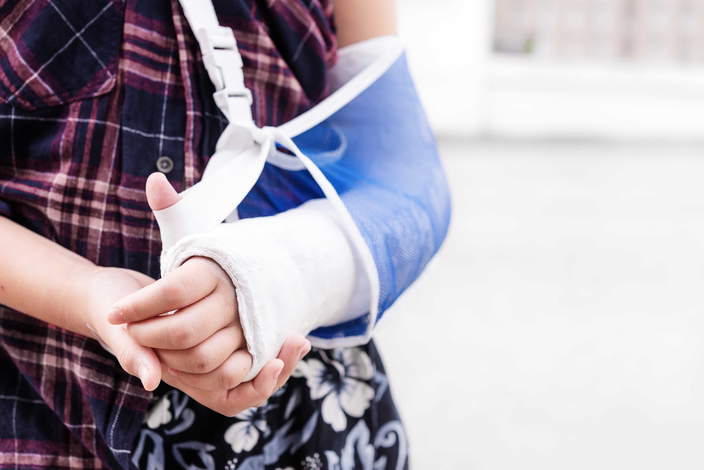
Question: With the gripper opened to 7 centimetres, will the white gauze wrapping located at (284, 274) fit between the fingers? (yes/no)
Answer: No.

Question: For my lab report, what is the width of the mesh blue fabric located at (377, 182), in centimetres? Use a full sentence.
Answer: The width across the mesh blue fabric located at (377, 182) works out to 17.0 centimetres.

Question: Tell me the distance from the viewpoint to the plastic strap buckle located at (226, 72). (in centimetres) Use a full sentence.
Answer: The camera sees the plastic strap buckle located at (226, 72) at a depth of 45.1 centimetres.

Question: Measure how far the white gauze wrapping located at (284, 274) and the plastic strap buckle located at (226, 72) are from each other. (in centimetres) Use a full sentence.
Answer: The direct distance between the white gauze wrapping located at (284, 274) and the plastic strap buckle located at (226, 72) works out to 15.4 centimetres.

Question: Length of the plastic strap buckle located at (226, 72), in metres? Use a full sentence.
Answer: The longest measurement of the plastic strap buckle located at (226, 72) is around 0.068 metres.

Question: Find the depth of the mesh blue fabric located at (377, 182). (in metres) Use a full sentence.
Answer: The mesh blue fabric located at (377, 182) is at a depth of 0.484 metres.

